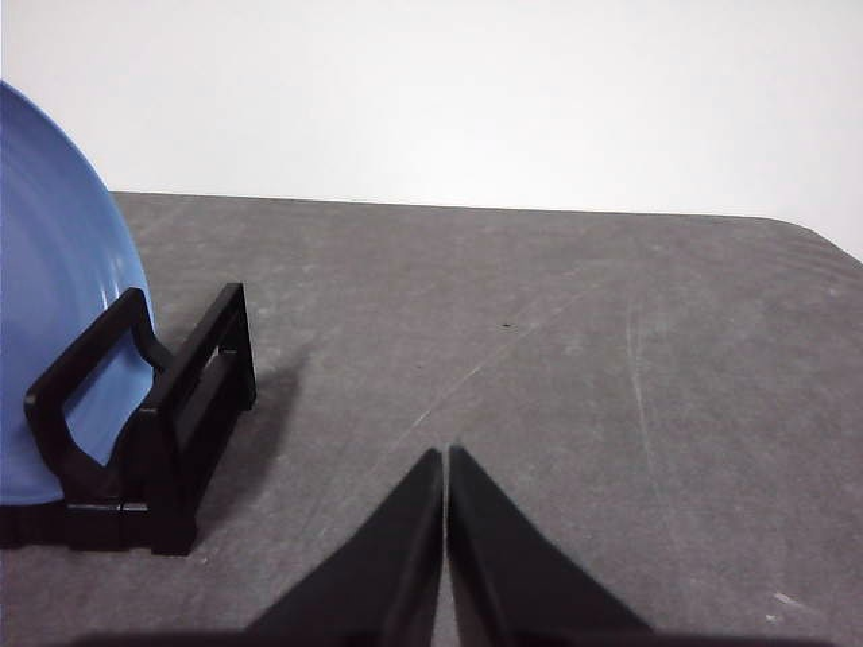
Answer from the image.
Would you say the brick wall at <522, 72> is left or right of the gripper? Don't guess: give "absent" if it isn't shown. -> absent
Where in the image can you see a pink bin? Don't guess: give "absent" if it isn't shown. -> absent
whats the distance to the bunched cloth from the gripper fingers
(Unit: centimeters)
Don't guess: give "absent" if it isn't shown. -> absent
